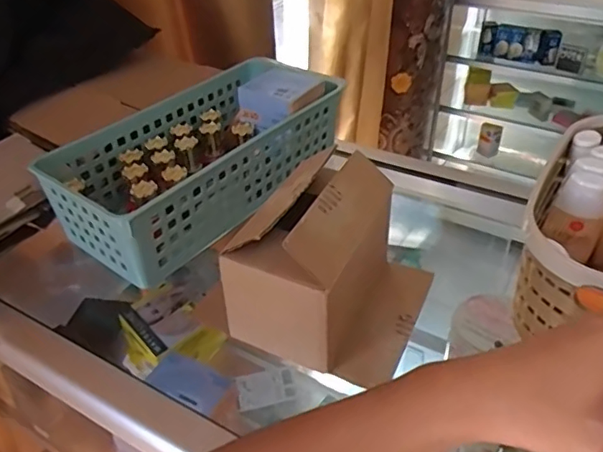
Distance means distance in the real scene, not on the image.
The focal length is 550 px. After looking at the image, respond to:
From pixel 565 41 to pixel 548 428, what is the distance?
159.1 cm

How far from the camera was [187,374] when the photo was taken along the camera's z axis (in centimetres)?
53.1

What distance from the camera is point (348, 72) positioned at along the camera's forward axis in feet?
3.996

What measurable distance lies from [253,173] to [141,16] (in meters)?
0.372

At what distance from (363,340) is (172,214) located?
177 mm

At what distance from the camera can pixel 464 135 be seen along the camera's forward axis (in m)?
2.133

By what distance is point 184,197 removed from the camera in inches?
17.30

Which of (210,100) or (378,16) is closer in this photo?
(210,100)

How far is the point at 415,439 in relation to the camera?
27.3 centimetres

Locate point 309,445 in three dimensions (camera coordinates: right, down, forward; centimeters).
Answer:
(0.4, 11.0, 28.7)

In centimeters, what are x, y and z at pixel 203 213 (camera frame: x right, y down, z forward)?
(-8.4, -1.2, 47.1)

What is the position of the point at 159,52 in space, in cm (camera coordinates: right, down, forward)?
(-19.5, -23.9, 73.2)

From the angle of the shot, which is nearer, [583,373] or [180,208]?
[583,373]

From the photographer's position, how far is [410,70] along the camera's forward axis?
1459 mm

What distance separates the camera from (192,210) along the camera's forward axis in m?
0.457

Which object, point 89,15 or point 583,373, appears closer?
point 583,373

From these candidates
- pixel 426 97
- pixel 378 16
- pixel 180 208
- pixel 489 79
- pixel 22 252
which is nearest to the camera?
pixel 180 208

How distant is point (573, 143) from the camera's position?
1.439 ft

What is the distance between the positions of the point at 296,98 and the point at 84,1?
30.4 centimetres

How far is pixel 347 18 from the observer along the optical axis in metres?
1.139

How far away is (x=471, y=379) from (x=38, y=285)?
0.676 metres

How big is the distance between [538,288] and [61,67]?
1.748 feet

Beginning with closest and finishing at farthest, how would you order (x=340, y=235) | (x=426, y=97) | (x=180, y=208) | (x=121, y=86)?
(x=340, y=235), (x=180, y=208), (x=121, y=86), (x=426, y=97)
